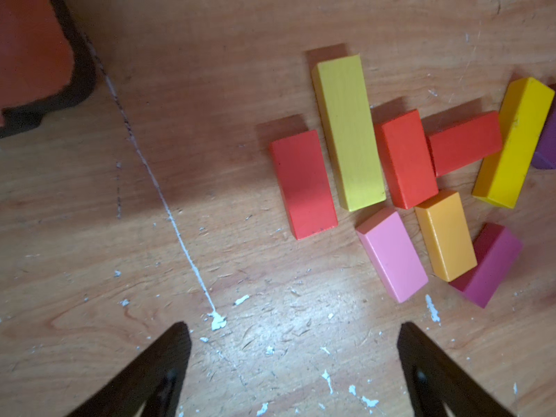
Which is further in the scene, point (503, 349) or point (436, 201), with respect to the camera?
point (503, 349)

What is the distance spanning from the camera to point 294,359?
0.175m

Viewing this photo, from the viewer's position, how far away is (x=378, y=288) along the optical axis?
17.6 cm

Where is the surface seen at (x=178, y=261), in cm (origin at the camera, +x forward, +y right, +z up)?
(15.3, -6.2, -3.1)

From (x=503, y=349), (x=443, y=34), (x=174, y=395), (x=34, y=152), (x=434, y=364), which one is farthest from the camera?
(x=503, y=349)

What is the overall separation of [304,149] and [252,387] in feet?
0.527

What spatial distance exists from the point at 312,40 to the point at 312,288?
15.5cm

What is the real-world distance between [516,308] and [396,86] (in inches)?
8.53

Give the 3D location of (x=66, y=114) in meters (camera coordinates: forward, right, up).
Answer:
(0.133, -0.114, 0.048)

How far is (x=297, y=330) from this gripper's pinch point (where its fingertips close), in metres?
0.083

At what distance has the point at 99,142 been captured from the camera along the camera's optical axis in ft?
0.449

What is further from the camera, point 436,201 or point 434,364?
point 436,201

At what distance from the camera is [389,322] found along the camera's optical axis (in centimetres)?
18.2

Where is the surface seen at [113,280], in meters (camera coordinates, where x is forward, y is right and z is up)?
(0.149, -0.099, -0.041)

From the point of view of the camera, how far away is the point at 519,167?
0.534 ft

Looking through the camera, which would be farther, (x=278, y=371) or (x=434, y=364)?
(x=278, y=371)

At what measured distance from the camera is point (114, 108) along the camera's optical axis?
5.33 inches

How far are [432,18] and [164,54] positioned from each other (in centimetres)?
17.7

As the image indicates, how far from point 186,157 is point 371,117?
4.56 inches

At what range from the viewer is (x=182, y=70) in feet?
0.450

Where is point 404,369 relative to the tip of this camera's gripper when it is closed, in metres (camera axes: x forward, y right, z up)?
(-0.008, 0.042, -0.010)

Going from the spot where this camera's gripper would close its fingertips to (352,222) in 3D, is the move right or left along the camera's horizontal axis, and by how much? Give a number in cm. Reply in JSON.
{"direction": "right", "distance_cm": 4.8}

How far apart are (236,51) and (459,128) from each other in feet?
0.508

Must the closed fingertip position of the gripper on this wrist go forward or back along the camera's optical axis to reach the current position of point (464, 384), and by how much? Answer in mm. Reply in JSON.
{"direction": "back", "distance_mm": 35}

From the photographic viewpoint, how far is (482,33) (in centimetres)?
15.9

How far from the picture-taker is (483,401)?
5.6 centimetres

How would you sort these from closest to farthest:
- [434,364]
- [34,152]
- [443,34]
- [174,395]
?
[434,364] → [174,395] → [34,152] → [443,34]
